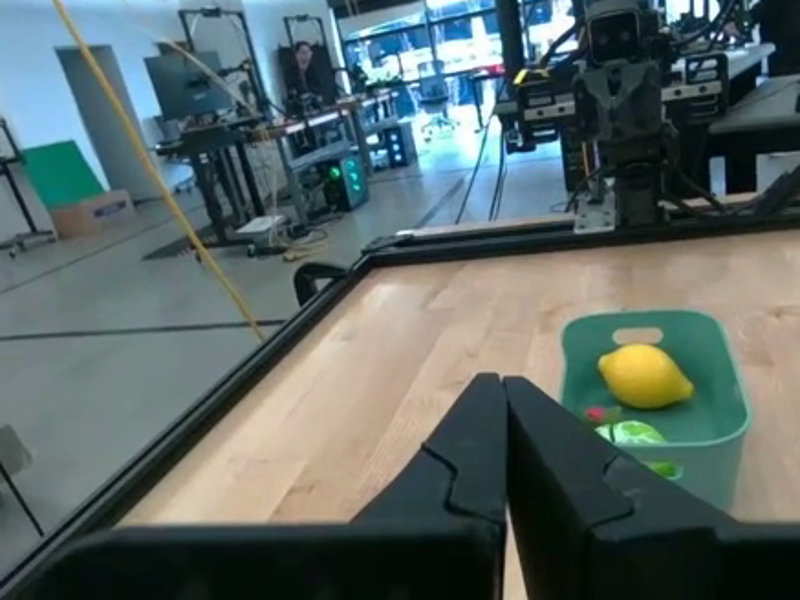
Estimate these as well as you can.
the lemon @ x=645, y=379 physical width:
1.7 inches
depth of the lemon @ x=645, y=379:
15.3 inches
